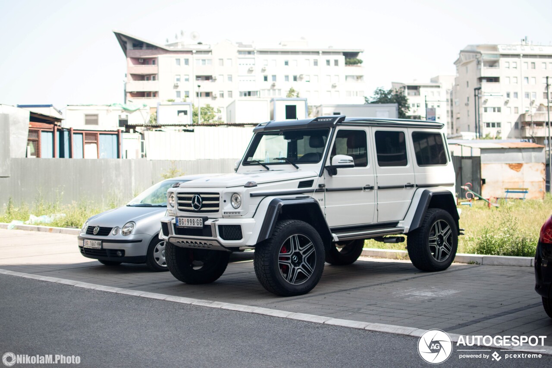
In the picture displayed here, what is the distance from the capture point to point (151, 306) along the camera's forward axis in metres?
7.23

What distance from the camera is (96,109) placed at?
68.1 meters

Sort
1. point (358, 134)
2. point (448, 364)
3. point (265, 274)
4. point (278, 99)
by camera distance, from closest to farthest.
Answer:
point (448, 364) → point (265, 274) → point (358, 134) → point (278, 99)

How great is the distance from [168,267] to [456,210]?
473 cm

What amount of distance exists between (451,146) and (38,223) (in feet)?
65.7

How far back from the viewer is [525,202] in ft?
83.0

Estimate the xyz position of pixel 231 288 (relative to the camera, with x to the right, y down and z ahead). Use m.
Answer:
(-0.62, 1.45, 8.54)

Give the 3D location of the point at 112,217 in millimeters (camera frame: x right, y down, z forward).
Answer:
(-2720, 561, 10266)

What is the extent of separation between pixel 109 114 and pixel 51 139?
102ft

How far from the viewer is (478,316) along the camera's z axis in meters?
6.31

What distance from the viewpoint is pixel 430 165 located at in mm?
9898

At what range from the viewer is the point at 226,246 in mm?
7441

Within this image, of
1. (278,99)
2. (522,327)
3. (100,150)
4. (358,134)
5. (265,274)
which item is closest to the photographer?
(522,327)

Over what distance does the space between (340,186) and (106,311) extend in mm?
3473

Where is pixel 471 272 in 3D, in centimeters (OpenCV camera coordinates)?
(302, 137, 952)

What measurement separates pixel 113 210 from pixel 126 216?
766 millimetres

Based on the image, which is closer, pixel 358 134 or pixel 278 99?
pixel 358 134

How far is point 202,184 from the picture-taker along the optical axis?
26.0 feet

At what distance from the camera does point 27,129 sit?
28.7 meters

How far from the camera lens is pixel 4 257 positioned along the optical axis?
12.4 meters

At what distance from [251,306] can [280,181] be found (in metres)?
1.64

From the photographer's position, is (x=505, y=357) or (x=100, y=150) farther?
(x=100, y=150)

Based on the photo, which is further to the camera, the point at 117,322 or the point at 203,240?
the point at 203,240
